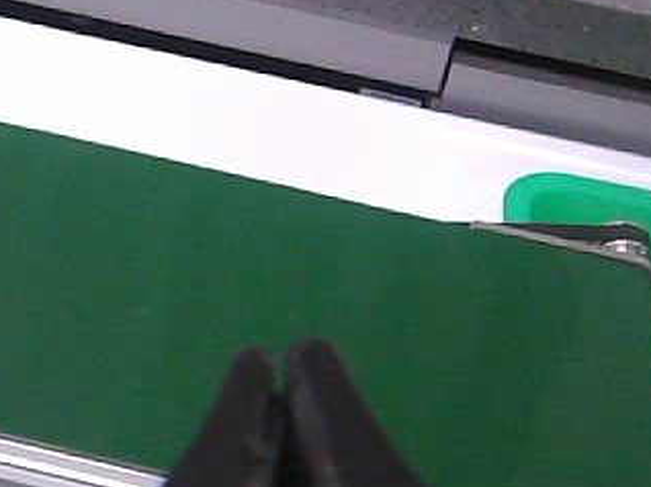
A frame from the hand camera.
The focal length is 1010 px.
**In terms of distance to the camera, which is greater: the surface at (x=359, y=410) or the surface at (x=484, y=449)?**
the surface at (x=484, y=449)

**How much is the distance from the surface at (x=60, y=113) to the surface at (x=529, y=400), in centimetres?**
about 30.8 centimeters

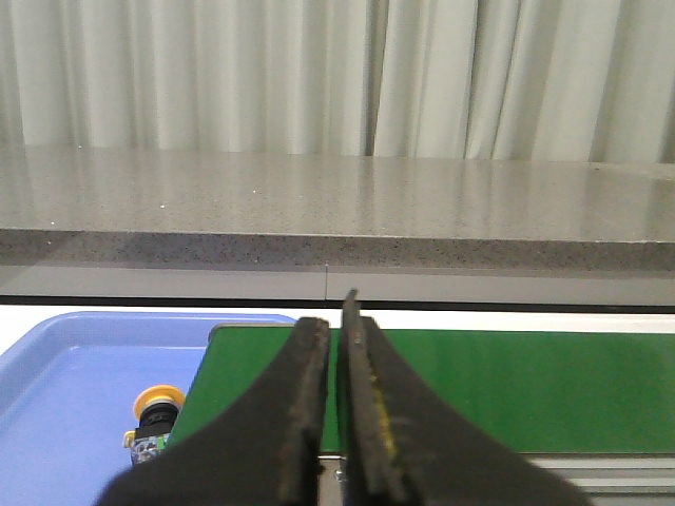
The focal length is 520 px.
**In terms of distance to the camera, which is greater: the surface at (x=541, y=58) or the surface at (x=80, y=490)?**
the surface at (x=541, y=58)

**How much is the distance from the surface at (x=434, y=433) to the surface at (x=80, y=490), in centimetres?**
about 36.9 centimeters

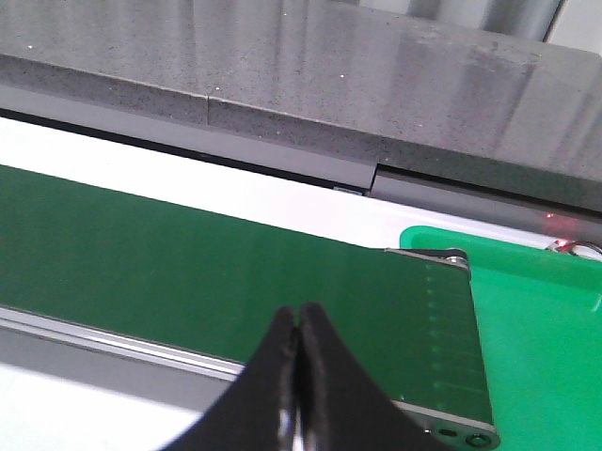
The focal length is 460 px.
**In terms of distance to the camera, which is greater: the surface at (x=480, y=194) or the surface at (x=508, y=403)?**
the surface at (x=480, y=194)

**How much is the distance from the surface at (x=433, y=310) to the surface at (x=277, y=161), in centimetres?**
about 30.8 centimeters

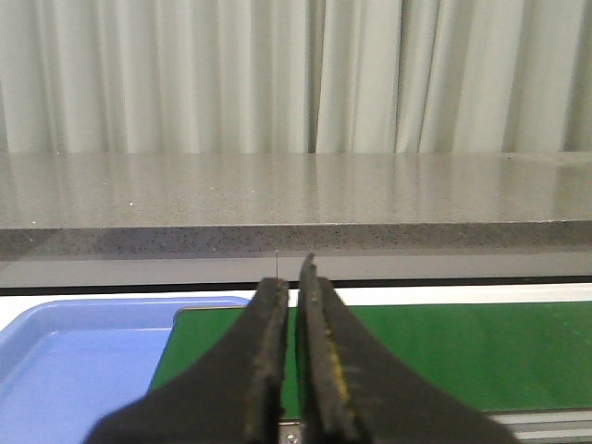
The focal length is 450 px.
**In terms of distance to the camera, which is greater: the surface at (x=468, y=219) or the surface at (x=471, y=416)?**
the surface at (x=468, y=219)

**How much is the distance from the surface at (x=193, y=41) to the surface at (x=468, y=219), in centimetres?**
about 80.7 centimeters

